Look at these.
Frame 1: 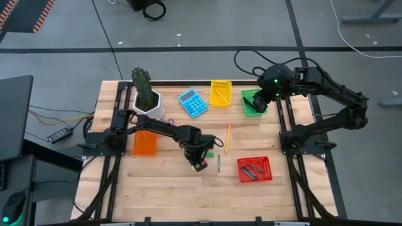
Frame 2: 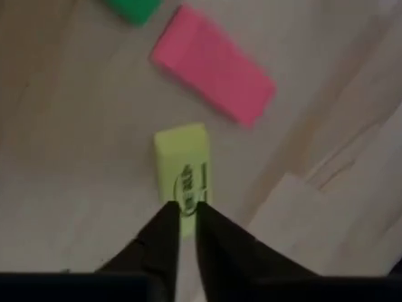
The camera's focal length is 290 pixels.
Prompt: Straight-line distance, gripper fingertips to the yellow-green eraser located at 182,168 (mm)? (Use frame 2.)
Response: It measures 21 millimetres.

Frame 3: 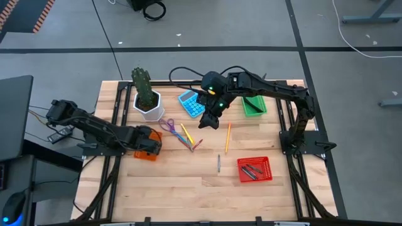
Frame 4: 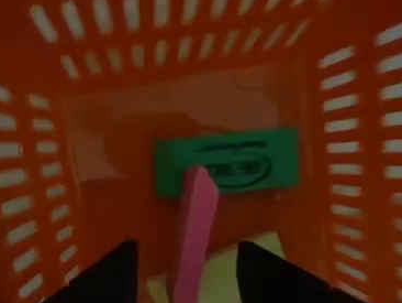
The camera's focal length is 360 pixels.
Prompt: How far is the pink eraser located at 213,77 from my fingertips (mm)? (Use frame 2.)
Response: roughly 52 millimetres

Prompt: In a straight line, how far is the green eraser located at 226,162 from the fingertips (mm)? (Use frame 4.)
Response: 35 millimetres in a straight line.

